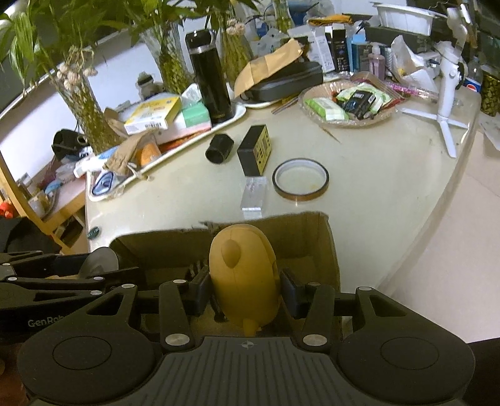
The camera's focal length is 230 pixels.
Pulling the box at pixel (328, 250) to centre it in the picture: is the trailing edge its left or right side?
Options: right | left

right

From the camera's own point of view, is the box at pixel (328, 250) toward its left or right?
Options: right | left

right

